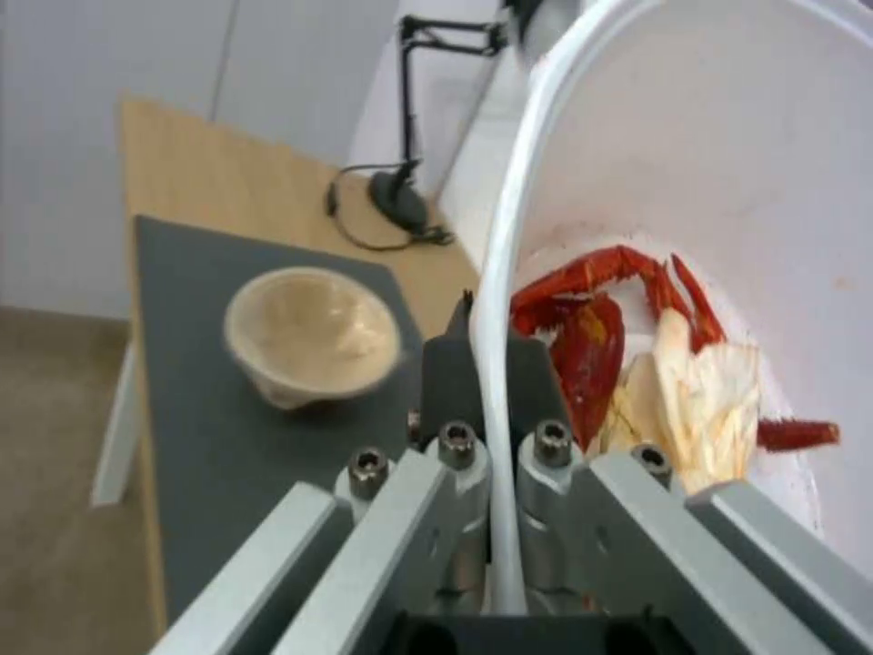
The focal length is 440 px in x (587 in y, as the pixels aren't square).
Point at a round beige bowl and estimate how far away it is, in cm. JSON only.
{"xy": [310, 333], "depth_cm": 56.7}
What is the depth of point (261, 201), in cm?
73.1
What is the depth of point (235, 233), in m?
0.649
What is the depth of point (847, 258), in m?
0.190
